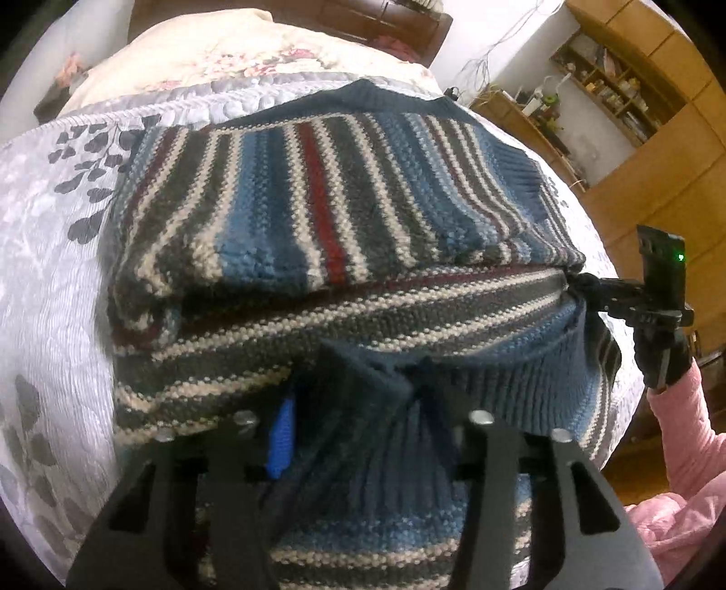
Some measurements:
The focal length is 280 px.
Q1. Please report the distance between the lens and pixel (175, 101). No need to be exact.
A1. Around 7 in.

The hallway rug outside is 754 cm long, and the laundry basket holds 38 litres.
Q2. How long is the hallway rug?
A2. 754 cm

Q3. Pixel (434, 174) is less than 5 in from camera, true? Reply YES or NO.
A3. NO.

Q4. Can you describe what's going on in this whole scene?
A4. A striped knitted garment is spread and partly folded on a pale quilted bedspread with a grey leaf pattern. Dark gripper jaws fill the bottom of the view, and another black gripper, held by someone in a pink sleeve, is at the right edge of the garment. Behind are a floral-patterned pillow and wooden furniture with cluttered shelves.

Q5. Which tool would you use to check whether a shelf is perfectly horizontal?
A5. A spirit level

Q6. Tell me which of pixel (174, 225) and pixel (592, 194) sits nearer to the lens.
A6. That would be pixel (174, 225).

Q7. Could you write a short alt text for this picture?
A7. A striped knit garment lies partly folded on a bed while a black gripper reaches in from the right.

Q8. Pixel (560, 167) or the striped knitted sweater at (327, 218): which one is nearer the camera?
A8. The striped knitted sweater at (327, 218), it seems.

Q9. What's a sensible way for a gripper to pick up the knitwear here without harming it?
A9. Pinch a thick fold gently and lift slowly, so the knit doesn't snag or stretch.

